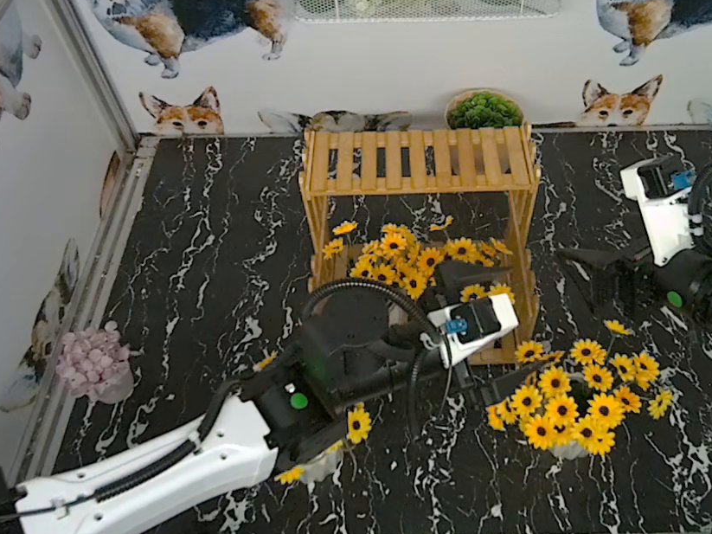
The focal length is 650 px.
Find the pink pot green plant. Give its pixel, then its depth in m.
(474, 108), 1.112 m
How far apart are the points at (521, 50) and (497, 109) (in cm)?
12.3
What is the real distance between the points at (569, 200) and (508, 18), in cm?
36.5
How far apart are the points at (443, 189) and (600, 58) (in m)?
0.52
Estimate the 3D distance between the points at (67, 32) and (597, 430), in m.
0.98
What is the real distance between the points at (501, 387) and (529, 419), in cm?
19.0
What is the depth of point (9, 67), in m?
0.90
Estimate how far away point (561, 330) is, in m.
0.98
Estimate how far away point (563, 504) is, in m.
0.82
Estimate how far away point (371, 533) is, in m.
0.80
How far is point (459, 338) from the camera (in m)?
0.55
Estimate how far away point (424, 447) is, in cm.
87.1
